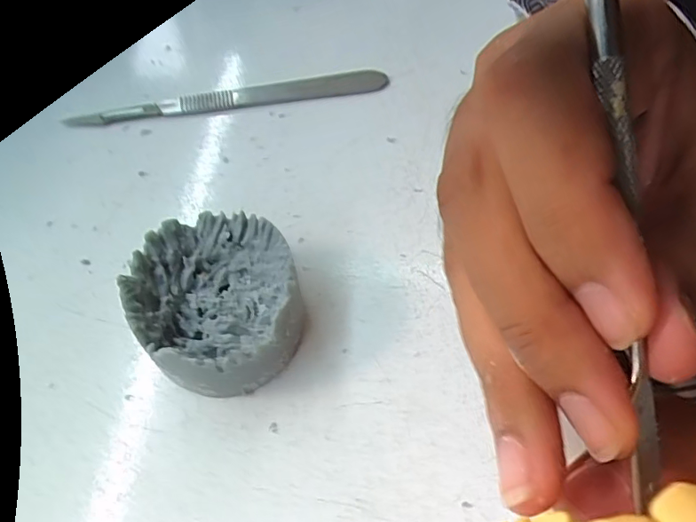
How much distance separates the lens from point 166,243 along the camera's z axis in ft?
0.538

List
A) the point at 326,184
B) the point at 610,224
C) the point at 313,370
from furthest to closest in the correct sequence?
the point at 326,184 > the point at 313,370 > the point at 610,224

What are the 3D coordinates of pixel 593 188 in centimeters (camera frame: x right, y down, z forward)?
(3.5, -1.0, 7.5)

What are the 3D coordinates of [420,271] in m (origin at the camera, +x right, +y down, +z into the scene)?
(0.025, 0.004, 0.185)

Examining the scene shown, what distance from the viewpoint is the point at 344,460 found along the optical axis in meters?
0.150

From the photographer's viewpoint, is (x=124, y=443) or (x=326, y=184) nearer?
(x=124, y=443)

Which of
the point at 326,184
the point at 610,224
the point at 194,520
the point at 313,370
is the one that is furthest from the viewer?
the point at 326,184

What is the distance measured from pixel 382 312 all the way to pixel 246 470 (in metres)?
0.064

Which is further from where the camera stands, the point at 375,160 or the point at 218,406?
the point at 375,160

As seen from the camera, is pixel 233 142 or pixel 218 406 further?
pixel 233 142

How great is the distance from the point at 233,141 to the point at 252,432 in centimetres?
12.1

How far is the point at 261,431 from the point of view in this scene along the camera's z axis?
155 millimetres

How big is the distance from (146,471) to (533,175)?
0.132 metres

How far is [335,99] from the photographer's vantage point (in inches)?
9.10

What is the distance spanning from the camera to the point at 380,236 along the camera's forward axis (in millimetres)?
193

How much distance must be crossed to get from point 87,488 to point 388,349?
0.095m

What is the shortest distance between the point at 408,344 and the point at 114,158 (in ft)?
0.465

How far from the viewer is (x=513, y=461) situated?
87 millimetres

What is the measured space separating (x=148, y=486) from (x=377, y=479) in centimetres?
6.4

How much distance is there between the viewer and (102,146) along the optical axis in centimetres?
21.8

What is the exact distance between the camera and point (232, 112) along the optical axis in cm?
22.8

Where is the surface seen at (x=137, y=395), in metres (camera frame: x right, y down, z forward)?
(-0.065, 0.041, 0.161)

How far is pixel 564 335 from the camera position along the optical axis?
0.270 feet
